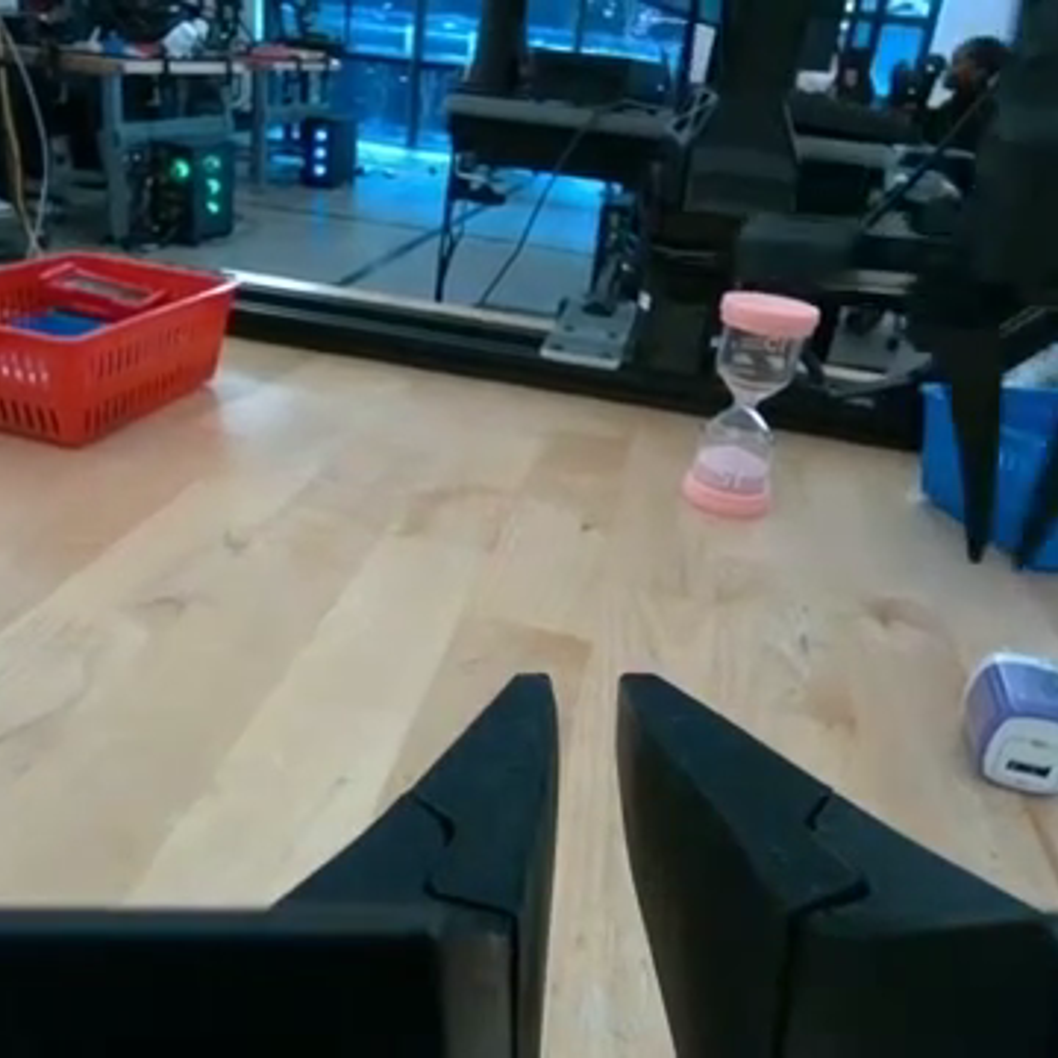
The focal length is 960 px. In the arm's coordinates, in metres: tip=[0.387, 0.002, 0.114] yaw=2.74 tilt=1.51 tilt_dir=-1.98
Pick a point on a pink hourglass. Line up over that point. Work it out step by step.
Pink hourglass: at (747, 404)
Spot straight below the gripper: below the picture
Error right in the picture ≈ 0.119 m
Error up in the picture ≈ 0.352 m
Picture right, in the arm's axes = (cos(yaw), sin(yaw)) = (cos(2.74), sin(2.74)) = (-0.920, 0.391)
Picture up, in the arm's axes = (-sin(yaw), cos(yaw)) = (-0.391, -0.920)
Move = error right × picture right + error up × picture up = 0.119 × (-0.920, 0.391) + 0.352 × (-0.391, -0.920) = (-0.247, -0.277) m
Target = tip + move = (0.387, 0.002) + (-0.247, -0.277) = (0.140, -0.275) m
Length of the move = √((-0.247)² + (-0.277)²) = 0.371 m
Lined up before moving (within 0.02 m)? 0.371 ≥ 0.02, so no
